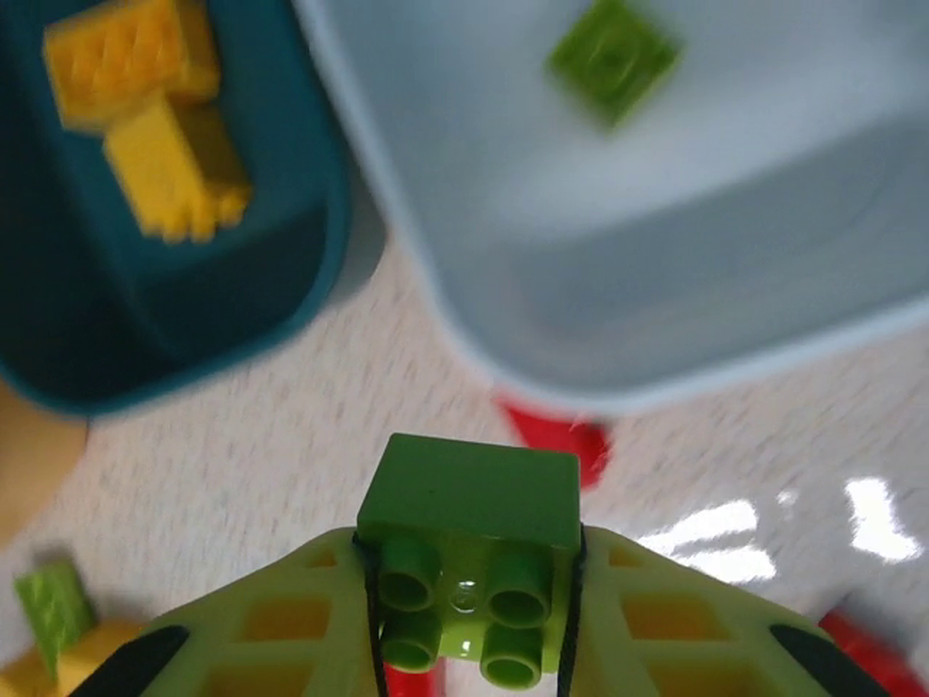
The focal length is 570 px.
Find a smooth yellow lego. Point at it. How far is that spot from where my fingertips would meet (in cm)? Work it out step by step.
Where the fingertips would meet: at (475, 565), depth ≈ 9.3 cm
Smooth yellow lego: at (118, 54), depth ≈ 21.8 cm
Ahead = object depth − fingertip depth = 21.8 − 9.3 = 12.5 cm
Right of the fingertips ≈ -13.7 cm
Down from the fingertips ≈ -15.1 cm
Straight-line distance = √(ahead² + right² + down²) = √(12.5² + (-13.7)² + (-15.1)²) = 23.9 cm
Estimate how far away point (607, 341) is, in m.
0.216
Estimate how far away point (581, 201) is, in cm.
20.6
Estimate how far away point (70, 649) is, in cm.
28.6
